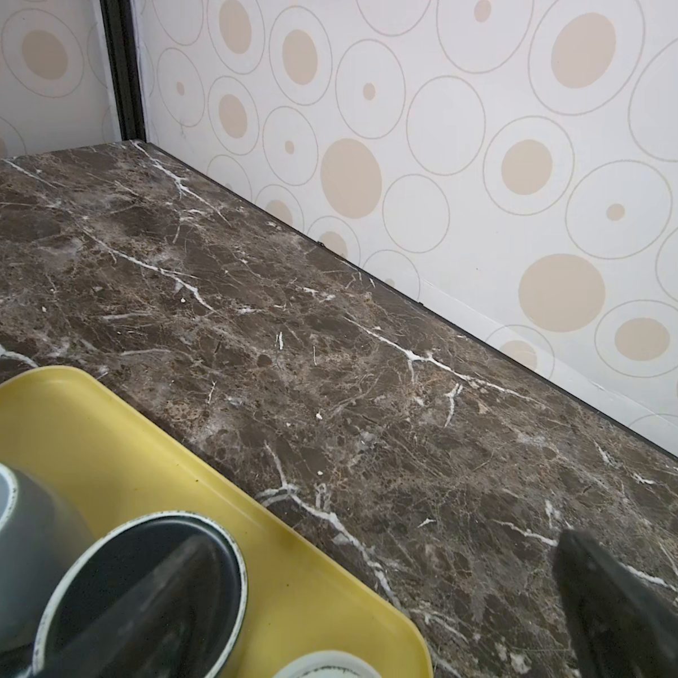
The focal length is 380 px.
TCP lateral offset to the black mug located at [140, 592]: left: 45 mm
estimated depth of the black mug located at [140, 592]: 71 mm
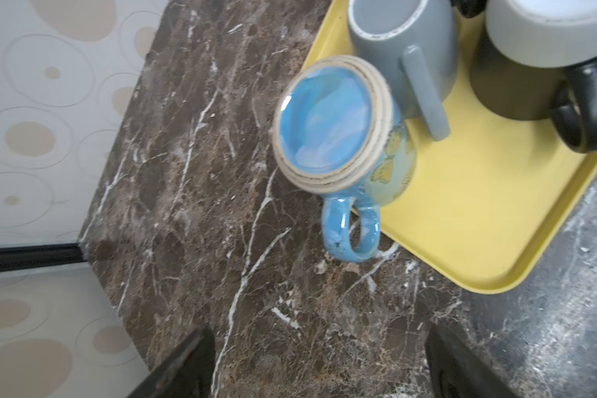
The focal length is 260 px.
TCP lateral offset to the inverted blue glazed ceramic mug located at [326, 122]: right: 4 mm
estimated depth of the inverted blue glazed ceramic mug located at [326, 122]: 161 mm
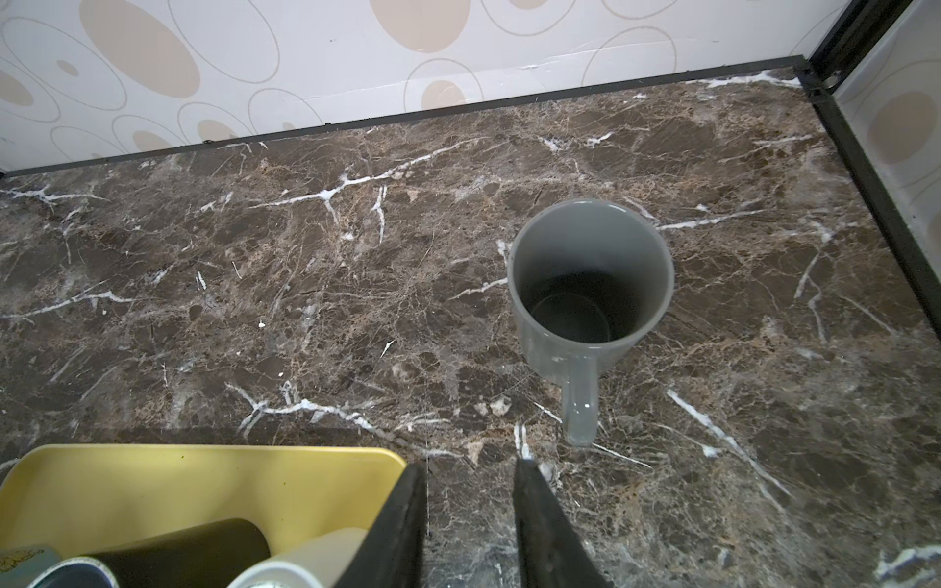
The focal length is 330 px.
TCP lateral offset to the upright mug located at [591, 275]: right: 91 mm
estimated depth of the upright mug located at [591, 275]: 239 mm
